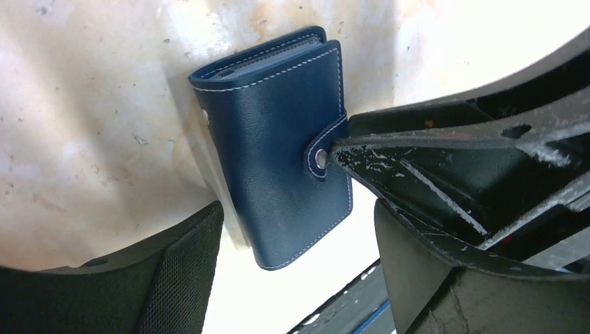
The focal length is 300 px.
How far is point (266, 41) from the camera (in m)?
0.14
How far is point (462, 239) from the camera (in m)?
0.14
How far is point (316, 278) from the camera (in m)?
0.22
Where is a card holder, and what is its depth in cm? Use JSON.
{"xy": [269, 92], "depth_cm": 12.0}
